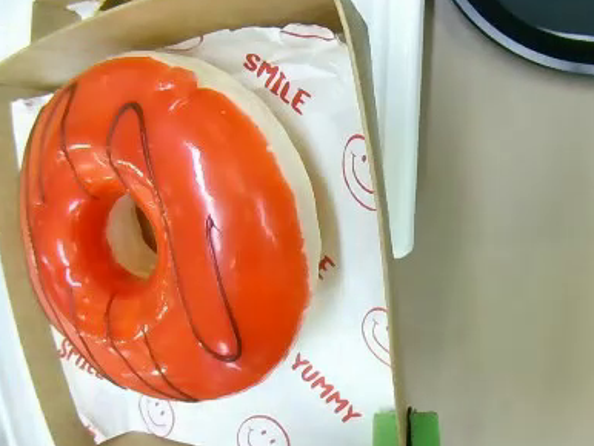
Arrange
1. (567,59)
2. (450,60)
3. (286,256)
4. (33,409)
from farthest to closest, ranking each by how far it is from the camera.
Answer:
(33,409) > (450,60) > (567,59) > (286,256)

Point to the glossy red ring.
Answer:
[166,228]

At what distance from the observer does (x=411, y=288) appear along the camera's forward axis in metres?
0.240

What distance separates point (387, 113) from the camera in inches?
8.01

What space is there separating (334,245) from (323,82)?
1.63 inches

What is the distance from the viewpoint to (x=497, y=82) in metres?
0.206

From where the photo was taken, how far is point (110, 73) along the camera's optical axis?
4.91 inches

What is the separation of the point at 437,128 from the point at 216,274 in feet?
0.445

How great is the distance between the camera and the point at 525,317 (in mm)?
221

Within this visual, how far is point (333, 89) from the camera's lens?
13.3 cm

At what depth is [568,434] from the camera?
0.728 ft

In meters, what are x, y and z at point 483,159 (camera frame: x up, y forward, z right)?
(0.027, 0.215, 0.074)

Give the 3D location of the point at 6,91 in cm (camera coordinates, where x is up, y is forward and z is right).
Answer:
(5.3, 19.6, -11.5)

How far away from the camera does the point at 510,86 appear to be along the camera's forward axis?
204 mm

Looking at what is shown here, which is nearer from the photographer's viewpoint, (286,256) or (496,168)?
(286,256)

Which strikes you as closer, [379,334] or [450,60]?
[379,334]

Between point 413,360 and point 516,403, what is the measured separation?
52mm
